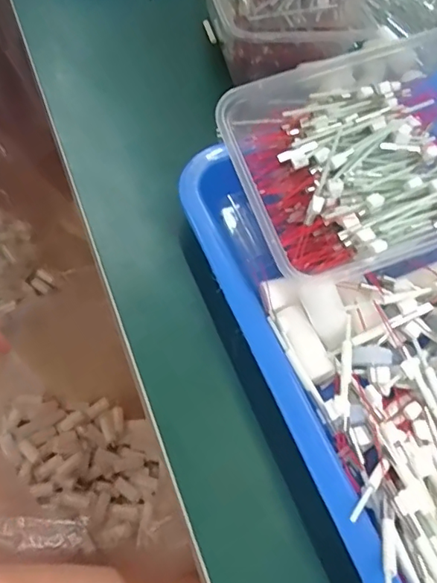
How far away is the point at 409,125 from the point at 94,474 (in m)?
0.800

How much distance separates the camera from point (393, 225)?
0.287 m

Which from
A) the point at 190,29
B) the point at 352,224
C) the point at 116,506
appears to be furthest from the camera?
the point at 116,506

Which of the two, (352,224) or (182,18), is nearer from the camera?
(352,224)

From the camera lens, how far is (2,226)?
110.1 cm

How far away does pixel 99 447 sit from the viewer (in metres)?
0.941

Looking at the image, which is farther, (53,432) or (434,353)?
(53,432)

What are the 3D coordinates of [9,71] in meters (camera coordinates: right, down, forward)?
(-0.370, -0.388, 0.869)

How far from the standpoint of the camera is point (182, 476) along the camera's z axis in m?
0.315

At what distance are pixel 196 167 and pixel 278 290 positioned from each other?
0.096 m

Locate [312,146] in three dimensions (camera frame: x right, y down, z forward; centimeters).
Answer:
(5.3, -8.2, 29.0)

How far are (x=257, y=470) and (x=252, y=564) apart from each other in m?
0.045

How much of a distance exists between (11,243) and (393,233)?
1000 millimetres

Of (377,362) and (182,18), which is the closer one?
(377,362)

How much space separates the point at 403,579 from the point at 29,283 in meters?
0.924

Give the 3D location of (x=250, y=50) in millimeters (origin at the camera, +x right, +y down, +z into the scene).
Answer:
(27, -199, 410)

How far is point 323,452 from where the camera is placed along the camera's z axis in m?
0.261

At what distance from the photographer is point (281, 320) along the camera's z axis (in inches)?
11.27

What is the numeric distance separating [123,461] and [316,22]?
786mm

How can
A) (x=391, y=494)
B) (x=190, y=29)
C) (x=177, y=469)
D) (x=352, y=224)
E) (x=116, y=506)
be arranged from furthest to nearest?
(x=116, y=506)
(x=190, y=29)
(x=177, y=469)
(x=352, y=224)
(x=391, y=494)

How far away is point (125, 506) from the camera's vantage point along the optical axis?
0.908 metres

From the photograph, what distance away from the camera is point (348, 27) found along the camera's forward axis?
0.385 metres

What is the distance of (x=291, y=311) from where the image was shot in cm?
29.5
